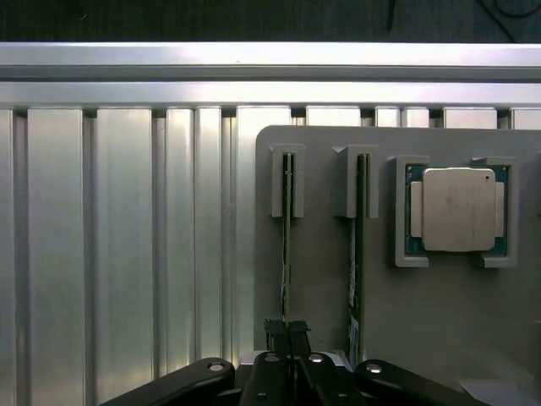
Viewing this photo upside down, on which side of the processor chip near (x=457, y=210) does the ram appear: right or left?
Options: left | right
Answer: right
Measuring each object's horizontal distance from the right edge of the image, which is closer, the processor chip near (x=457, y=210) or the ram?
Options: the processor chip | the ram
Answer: the processor chip
